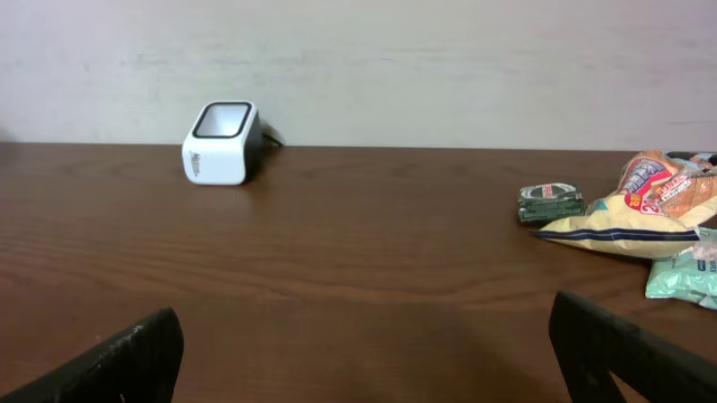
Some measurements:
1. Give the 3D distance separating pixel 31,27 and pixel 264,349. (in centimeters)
about 66.0cm
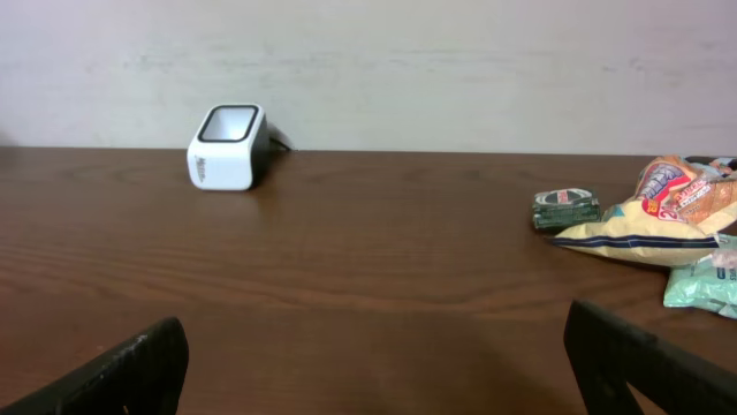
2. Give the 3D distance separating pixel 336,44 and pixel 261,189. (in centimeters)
about 23.4cm
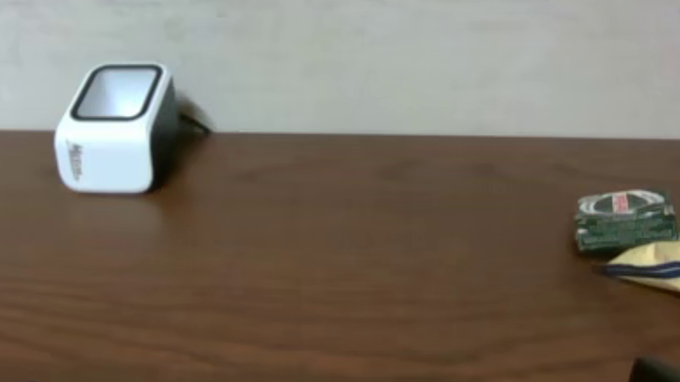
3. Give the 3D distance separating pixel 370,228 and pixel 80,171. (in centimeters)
about 26.1cm
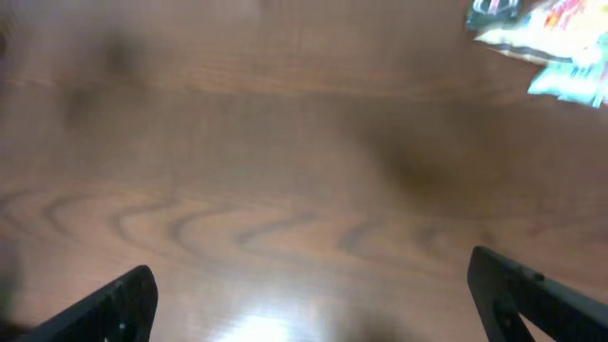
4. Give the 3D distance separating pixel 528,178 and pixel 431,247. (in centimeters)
about 15.4cm
